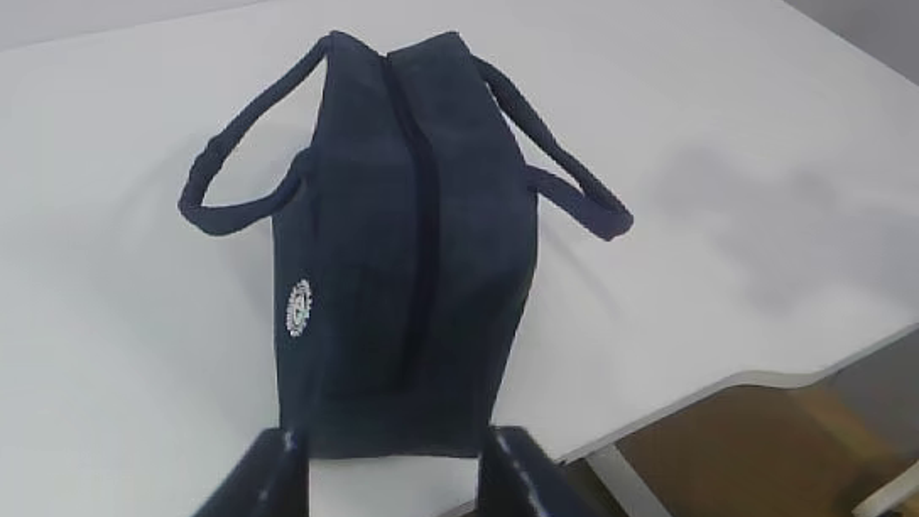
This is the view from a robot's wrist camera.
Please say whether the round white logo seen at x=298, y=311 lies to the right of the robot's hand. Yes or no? no
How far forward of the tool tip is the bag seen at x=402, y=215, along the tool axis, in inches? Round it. The bag seen at x=402, y=215: 11in.
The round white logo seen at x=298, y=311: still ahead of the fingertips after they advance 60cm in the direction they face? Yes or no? no
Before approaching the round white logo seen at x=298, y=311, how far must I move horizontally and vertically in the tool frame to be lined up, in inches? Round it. Shift 2in to the left and 5in down.
